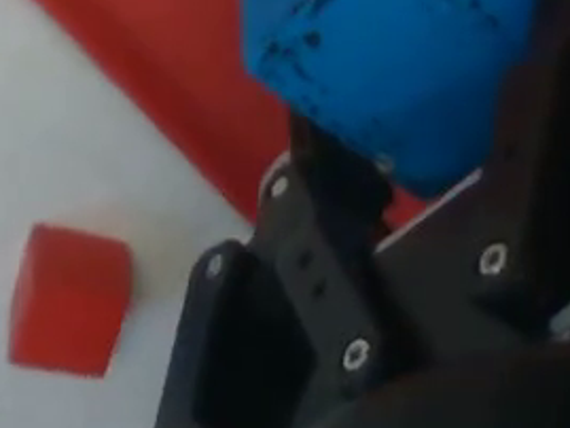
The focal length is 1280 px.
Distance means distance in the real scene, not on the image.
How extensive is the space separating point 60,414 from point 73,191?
0.273 feet

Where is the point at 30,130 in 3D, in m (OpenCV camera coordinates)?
(-0.071, -0.023, 0.359)

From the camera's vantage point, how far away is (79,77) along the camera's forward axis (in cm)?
35.2

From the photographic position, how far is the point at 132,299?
0.394m

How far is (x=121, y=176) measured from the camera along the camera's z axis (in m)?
0.370

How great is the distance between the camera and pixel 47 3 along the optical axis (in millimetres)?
323

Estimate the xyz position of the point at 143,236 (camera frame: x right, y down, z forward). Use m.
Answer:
(-0.042, 0.007, 0.382)

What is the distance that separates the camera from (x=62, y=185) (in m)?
0.369

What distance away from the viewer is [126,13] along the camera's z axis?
1.118 ft

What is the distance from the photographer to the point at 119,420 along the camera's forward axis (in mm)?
418

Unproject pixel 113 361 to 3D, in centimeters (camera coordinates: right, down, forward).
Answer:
(-5.4, 4.6, 40.6)

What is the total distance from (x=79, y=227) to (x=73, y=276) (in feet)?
0.075

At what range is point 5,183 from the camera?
36.7 cm

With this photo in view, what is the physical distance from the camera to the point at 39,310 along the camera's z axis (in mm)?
356
